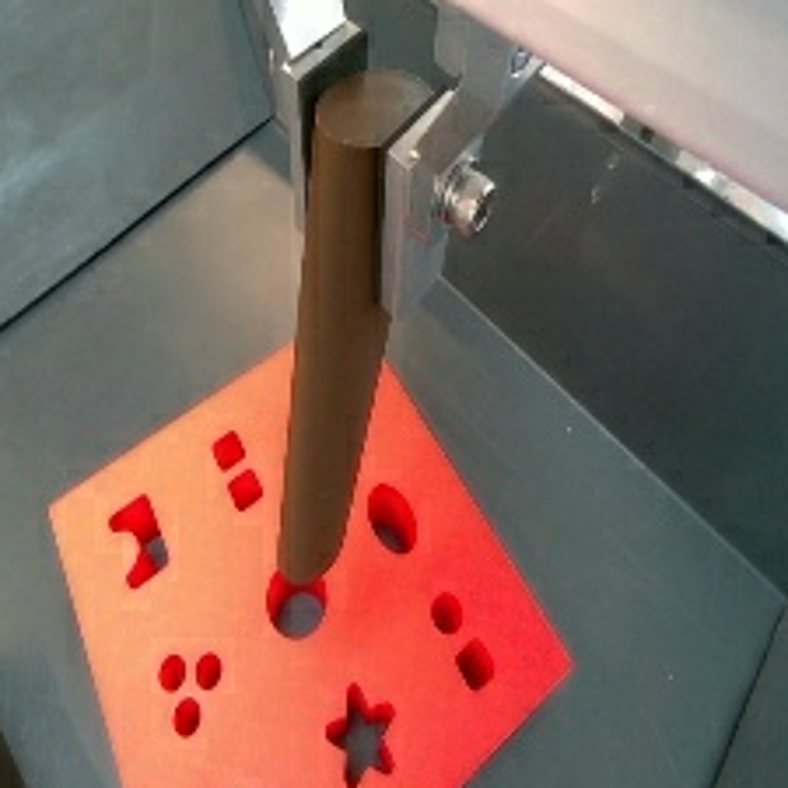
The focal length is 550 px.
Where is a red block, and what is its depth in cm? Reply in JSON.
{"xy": [215, 593], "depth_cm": 31.8}
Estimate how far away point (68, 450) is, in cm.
41.2
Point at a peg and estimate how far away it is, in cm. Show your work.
Location: (327, 330)
Edge pixels: (299, 321), (385, 336)
Size in pixels = √((385 − 299)² + (336 − 321)²) = 87 px
Actual size ≈ 2.4 cm
Depth = focal length × actual size ÷ size in pixels = 550 × 2.4 ÷ 87 = 15.2 cm
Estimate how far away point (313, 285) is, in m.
0.144
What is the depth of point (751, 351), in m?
0.334
